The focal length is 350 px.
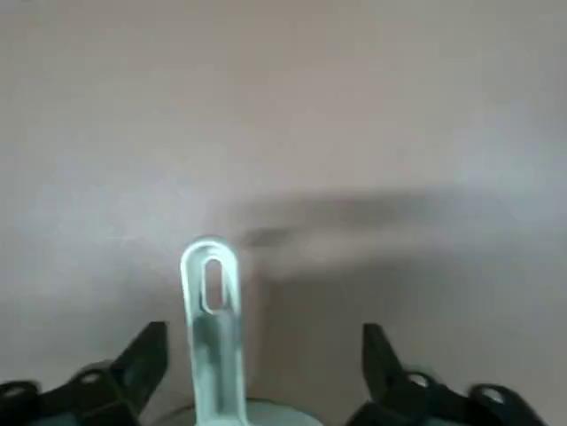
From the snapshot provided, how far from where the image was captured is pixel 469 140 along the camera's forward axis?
30.0 centimetres

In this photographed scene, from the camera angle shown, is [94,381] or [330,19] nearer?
[94,381]

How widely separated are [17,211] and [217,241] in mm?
199

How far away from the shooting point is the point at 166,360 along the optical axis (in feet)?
0.473

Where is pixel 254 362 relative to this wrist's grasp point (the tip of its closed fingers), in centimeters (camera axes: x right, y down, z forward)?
(-1.7, 6.8, 12.5)

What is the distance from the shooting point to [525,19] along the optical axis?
1.009 feet

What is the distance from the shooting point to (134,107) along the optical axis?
278mm

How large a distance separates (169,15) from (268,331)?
273 millimetres

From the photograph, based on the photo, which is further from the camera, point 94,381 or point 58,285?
point 58,285

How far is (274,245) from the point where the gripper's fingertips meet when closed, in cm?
13.1

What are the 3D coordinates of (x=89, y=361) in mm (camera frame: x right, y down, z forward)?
(-155, 114, 271)

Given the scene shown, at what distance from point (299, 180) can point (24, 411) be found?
8.98 inches

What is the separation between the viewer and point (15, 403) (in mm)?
89

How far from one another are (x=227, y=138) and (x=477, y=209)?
224mm

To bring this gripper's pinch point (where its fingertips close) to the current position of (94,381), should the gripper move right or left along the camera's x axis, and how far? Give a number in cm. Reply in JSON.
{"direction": "left", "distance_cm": 4.6}

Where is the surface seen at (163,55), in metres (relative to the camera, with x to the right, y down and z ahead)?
(-0.100, -0.133, 0.281)

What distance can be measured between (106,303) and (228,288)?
0.469ft

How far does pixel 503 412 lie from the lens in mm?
83

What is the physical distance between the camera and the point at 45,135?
27.2 centimetres

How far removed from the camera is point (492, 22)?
12.01 inches

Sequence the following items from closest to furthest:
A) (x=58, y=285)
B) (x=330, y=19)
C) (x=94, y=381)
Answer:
(x=94, y=381), (x=58, y=285), (x=330, y=19)

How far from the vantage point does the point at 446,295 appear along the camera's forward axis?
11.61 inches

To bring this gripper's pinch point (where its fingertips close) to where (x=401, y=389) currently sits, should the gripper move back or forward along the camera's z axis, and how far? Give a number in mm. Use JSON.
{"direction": "back", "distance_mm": 64}

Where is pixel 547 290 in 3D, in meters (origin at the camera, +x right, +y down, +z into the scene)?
(0.233, 0.064, 0.302)

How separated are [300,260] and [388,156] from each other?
11.6cm

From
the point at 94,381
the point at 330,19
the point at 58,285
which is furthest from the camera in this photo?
the point at 330,19

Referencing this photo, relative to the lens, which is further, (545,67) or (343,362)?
(545,67)
